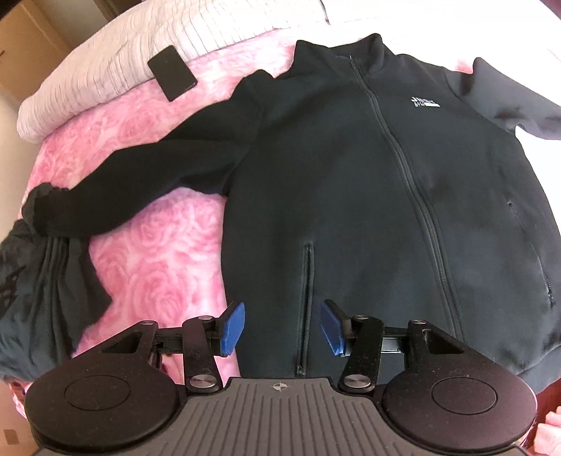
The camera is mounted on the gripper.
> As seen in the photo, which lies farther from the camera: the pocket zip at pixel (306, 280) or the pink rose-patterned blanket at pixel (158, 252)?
The pink rose-patterned blanket is further away.
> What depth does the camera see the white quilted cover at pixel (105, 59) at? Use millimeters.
I'd say 446 mm.
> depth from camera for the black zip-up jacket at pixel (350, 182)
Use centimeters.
Estimated at 32.3 cm.
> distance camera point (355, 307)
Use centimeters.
Close to 27.1 cm.
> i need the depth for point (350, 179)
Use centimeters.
Looks like 32.5 cm.
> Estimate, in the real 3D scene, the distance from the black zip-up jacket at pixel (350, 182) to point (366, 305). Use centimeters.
I get 15.5 cm.
